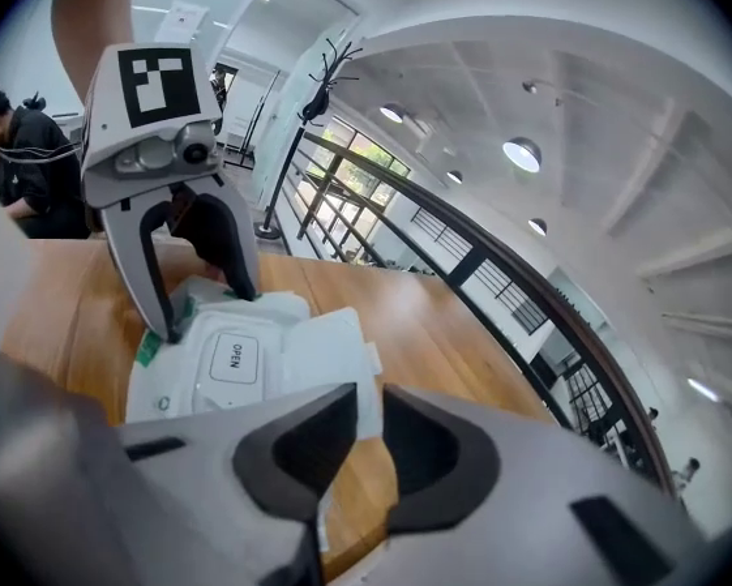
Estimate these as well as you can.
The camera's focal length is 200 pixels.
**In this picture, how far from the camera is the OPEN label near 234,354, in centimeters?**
11.1 cm from the camera.

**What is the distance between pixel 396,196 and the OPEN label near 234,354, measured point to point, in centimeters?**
About 726.4 cm.

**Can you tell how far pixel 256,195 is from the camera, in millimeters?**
2041 mm from the camera.

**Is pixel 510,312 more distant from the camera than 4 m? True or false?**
true

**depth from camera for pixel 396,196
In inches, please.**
About 252.6 in.

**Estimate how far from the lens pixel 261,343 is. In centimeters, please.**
Close to 12.9 cm.

